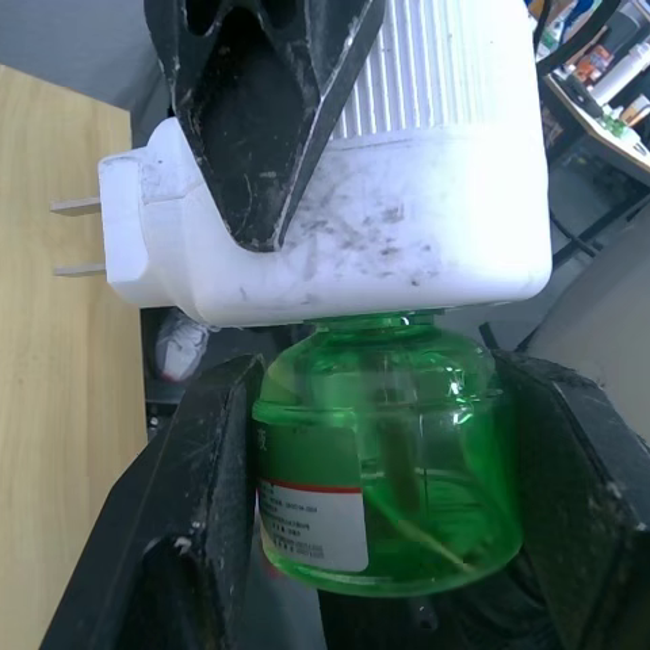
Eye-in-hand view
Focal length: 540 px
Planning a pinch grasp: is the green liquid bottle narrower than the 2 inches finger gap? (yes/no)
yes
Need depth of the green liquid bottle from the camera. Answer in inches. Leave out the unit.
2.8
